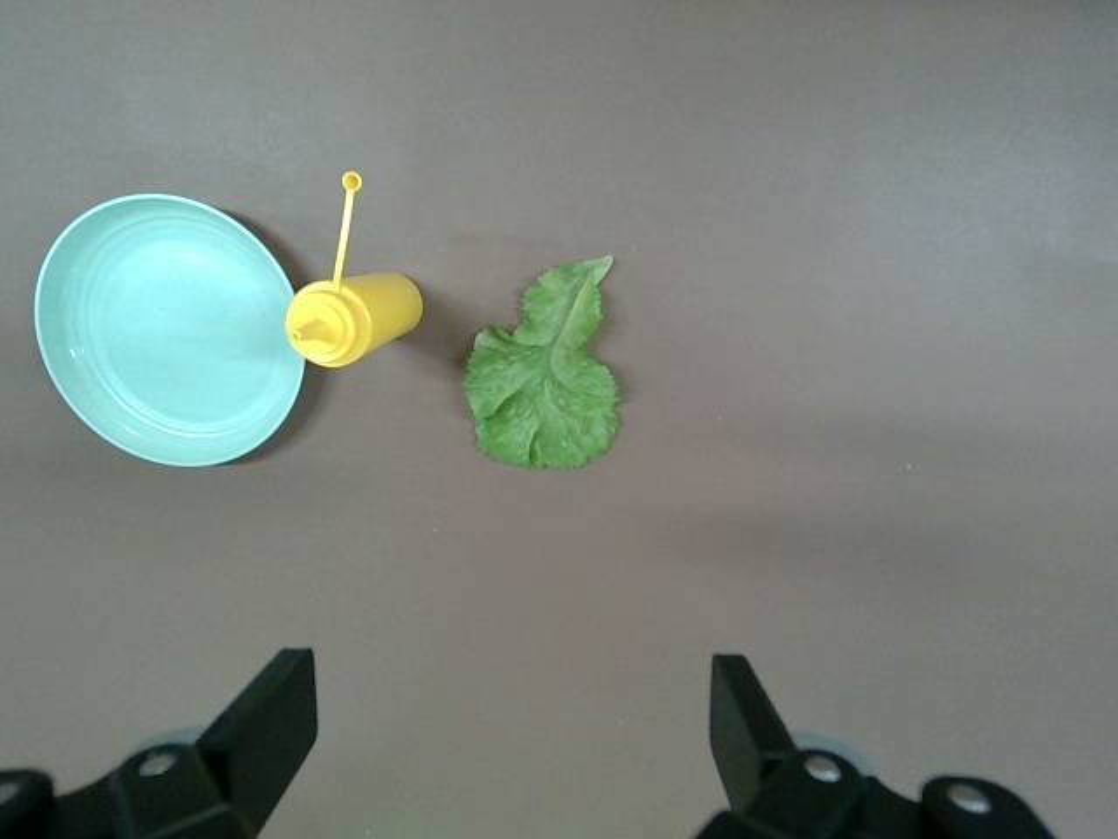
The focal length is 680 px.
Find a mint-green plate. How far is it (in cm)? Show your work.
Location: (161, 301)
Opposite edges: (147, 195), (188, 466)
Span in pixels = √((188 − 147)² + (466 − 195)²) = 274 px
Real span ≈ 19.9 cm
Distance from the camera = focal length × real span / span in pixels = 680 × 19.9 / 274 = 49.4 cm
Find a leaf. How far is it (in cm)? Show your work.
Location: (542, 397)
Opposite edges: (536, 283), (545, 465)
Span in pixels = √((545 − 536)² + (465 − 283)²) = 182 px
Real span ≈ 13.9 cm
Distance from the camera = focal length × real span / span in pixels = 680 × 13.9 / 182 = 51.9 cm
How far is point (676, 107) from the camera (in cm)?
47.1
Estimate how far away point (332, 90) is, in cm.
47.2
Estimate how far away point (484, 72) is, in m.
0.47
